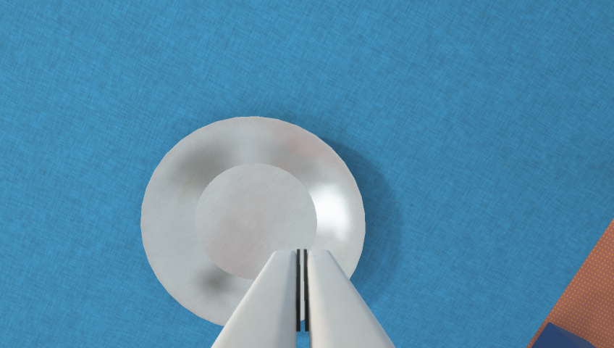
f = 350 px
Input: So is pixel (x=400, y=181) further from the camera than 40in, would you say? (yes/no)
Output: No.
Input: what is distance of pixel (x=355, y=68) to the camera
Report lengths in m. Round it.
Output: 0.36m.
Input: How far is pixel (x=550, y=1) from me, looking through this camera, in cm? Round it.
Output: 36cm.
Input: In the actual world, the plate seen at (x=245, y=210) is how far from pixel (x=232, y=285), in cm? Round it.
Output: 9cm.
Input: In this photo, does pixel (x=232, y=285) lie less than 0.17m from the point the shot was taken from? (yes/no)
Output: No.
